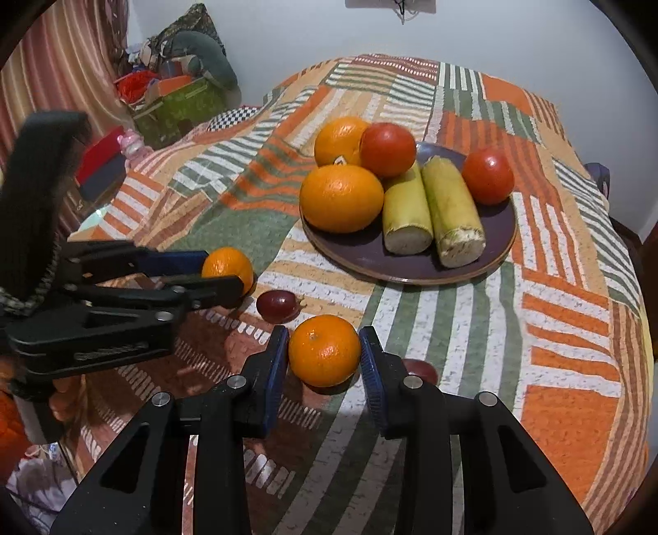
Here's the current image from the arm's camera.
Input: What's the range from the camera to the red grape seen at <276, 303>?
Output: 15.2 cm
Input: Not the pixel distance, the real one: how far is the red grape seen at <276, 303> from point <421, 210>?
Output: 11.4 cm
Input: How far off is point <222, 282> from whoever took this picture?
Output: 14.5 cm
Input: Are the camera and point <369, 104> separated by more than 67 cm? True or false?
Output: False
